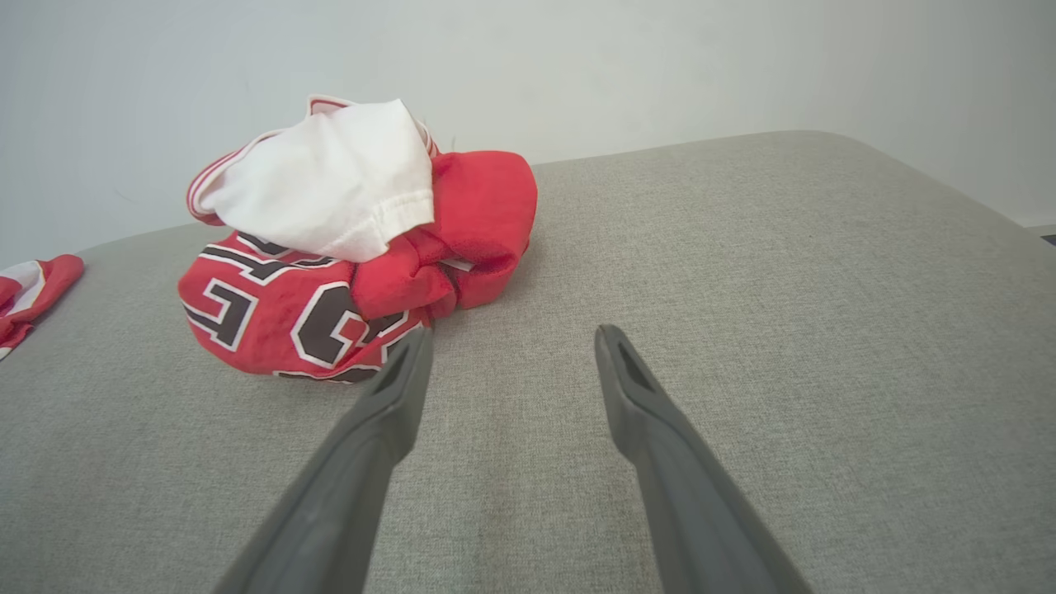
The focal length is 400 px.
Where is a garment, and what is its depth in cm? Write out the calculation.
Location: (346, 247)
Opposite edges: (243, 232), (425, 145)
Size in the image = sqrt((425 - 243)^2 + (232 - 145)^2) = 202 px
Real size ≈ 10.2 cm
Depth = focal length * real size / size in the image = 400 * 10.2 / 202 = 20.2 cm
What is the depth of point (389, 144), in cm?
21.1
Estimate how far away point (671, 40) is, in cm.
52.3
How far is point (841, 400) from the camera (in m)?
0.183
